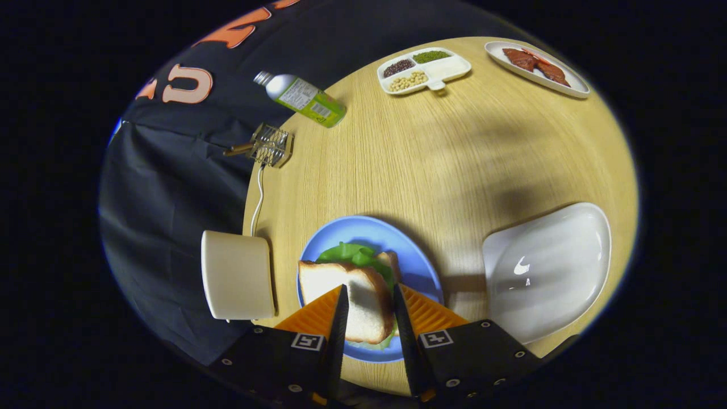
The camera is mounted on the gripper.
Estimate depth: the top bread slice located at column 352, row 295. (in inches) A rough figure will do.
It's 6 inches away.

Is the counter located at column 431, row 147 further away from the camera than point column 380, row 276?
Yes

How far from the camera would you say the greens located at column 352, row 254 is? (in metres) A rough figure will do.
Its depth is about 0.19 metres.

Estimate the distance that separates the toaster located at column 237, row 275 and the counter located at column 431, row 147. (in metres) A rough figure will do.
I'd say 0.41 metres.

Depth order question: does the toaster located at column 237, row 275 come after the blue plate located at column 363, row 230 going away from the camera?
Yes

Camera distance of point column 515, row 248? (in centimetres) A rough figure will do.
Close to 12 centimetres.

